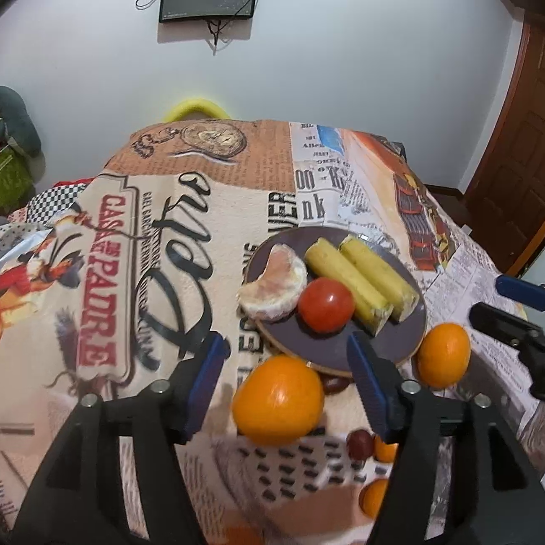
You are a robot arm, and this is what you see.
Prompt: i need the depth for the dark plate
Roughly is fine.
Response: Around 226 millimetres

Prompt: distance from the dark plate near <396, 341> to the red tomato near <327, 301>? Roughly is fine.
Response: Around 87 millimetres

Prompt: need width of the red tomato
Roughly is fine.
Response: Around 45 millimetres

Prompt: From the camera, how far is the peeled citrus segment near <268, 297>? Roughly is fine.
Response: Around 213 millimetres

